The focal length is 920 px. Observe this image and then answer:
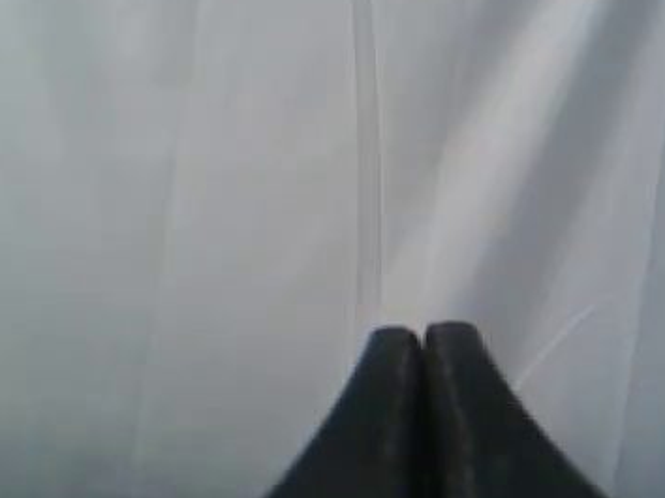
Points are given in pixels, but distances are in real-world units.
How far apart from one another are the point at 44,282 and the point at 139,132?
0.324 feet

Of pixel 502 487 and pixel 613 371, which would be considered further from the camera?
pixel 613 371

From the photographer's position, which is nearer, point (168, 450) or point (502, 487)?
point (502, 487)

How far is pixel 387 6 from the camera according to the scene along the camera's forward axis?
19.75 inches

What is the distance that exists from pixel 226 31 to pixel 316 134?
0.075 meters

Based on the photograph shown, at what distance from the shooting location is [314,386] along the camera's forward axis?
21.21 inches

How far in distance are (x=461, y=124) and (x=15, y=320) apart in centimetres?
26.9

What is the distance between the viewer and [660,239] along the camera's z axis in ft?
1.719

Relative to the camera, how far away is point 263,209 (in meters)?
0.524

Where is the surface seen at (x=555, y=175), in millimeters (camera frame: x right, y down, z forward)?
(125, -41, 511)

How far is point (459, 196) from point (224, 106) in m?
0.140

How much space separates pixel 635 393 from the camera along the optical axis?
0.540 m

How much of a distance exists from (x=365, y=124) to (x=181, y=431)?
20.1cm

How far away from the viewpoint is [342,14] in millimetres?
504

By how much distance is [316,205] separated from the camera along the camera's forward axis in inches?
20.56

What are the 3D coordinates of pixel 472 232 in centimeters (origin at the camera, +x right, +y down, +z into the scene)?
(7.8, -0.9, 51.6)

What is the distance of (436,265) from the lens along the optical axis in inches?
20.75

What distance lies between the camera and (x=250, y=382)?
54.1cm

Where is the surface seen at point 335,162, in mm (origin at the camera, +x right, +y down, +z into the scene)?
(1, -48, 517)

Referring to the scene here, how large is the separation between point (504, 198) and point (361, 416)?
0.429m

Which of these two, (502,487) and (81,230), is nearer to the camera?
(502,487)
